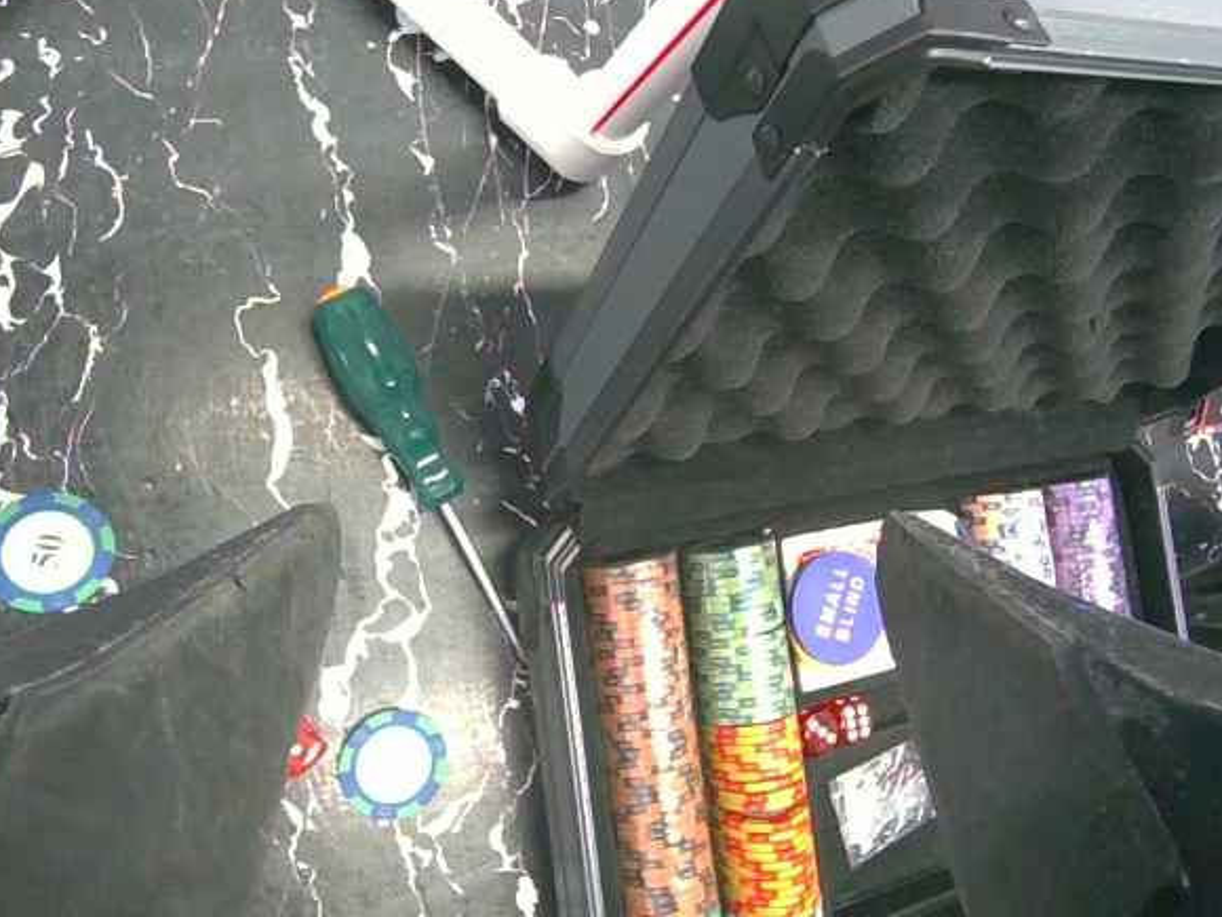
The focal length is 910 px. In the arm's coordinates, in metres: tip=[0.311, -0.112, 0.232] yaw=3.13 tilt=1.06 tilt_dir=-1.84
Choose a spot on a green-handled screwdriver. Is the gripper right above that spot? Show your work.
Green-handled screwdriver: pixel (386, 395)
Going straight down, the gripper lands at: (380, 533)
Offset right in the image ≈ -0.003 m
Offset up in the image ≈ 0.050 m
Image right, in the arm's axes = (cos(yaw), sin(yaw)) = (cos(3.13), sin(3.13)) = (-1.000, 0.012)
Image up, in the arm's axes = (-sin(yaw), cos(yaw)) = (-0.012, -1.000)
Move = offset right * image right + offset up * image up = -0.003 * (-1.000, 0.012) + 0.050 * (-0.012, -1.000) = (0.002, -0.050) m
Goal = tip + move = (0.311, -0.112) + (0.002, -0.050) = (0.313, -0.162) m
Distance to move = sqrt(0.002^2 + (-0.050)^2) = 0.050 m
Lined up (within 0.02 m)? 0.050 >= 0.02, so no
